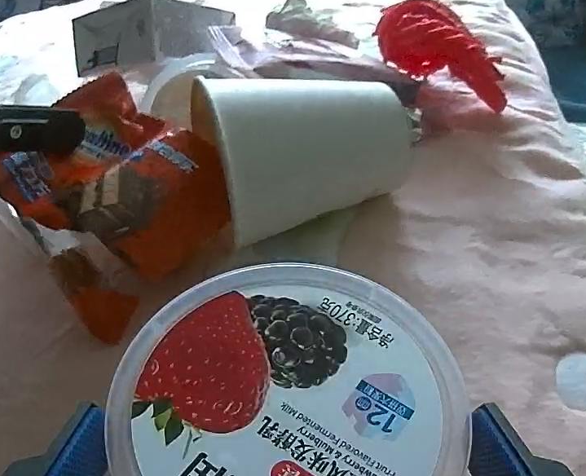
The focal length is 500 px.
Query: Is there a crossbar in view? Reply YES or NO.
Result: NO.
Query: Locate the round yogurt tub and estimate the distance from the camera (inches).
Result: <288, 416>, 4.3 inches
